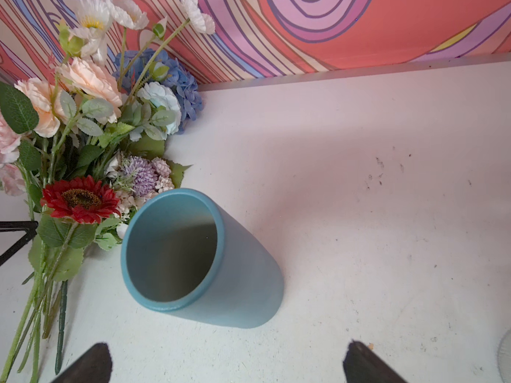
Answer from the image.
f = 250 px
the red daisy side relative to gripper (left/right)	Left
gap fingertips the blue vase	4.8 cm
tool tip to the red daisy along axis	25.1 cm
